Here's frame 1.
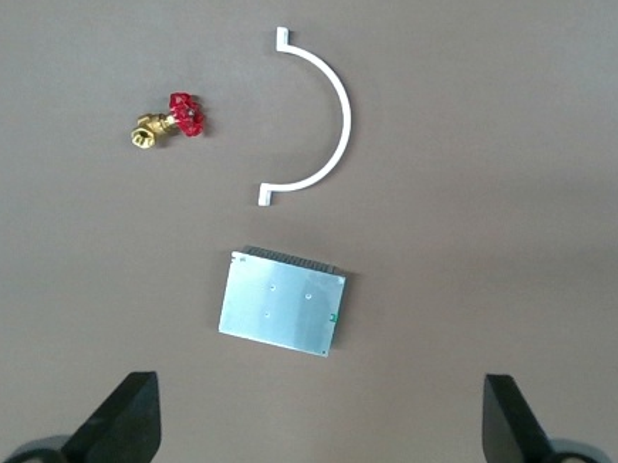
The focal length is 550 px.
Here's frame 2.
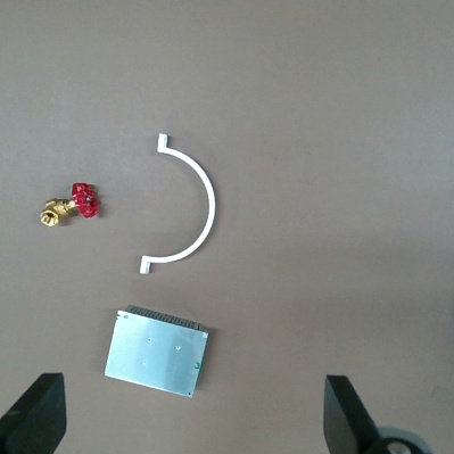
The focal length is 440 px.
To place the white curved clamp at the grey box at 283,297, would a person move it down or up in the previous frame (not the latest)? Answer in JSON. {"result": "down"}
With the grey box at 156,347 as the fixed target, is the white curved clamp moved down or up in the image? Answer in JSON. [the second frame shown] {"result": "down"}
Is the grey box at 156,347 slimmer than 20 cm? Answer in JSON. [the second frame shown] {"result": true}
